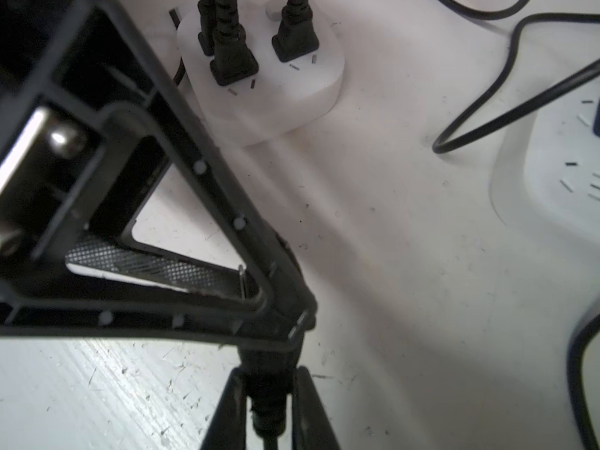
Q: From the camera's view, the space between the black plug @ <296, 40> and the white power strip @ <594, 198> lies on which side of the black plug @ <296, 40>, right or left? Format: JSON
A: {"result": "right"}
Q: If this photo were rotated 90 degrees clockwise, would the white power strip @ <594, 198> end up above or below the black plug @ <296, 40>? Format: JSON
A: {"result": "below"}
